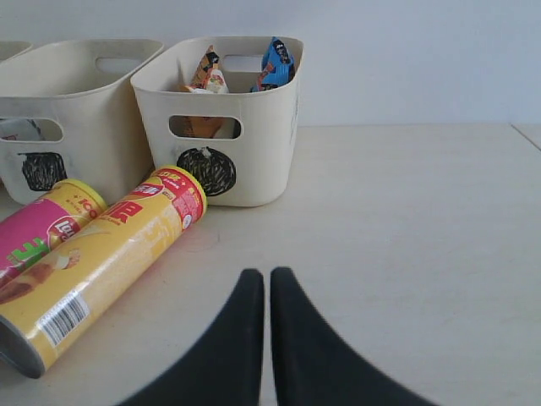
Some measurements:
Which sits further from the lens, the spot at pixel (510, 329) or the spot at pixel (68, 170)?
spot at pixel (68, 170)
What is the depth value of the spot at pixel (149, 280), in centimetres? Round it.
40
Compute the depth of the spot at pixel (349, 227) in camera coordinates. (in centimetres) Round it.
46
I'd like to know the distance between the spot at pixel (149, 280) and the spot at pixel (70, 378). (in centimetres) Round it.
11
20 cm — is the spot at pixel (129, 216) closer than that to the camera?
nope
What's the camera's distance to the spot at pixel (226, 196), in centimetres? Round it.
48
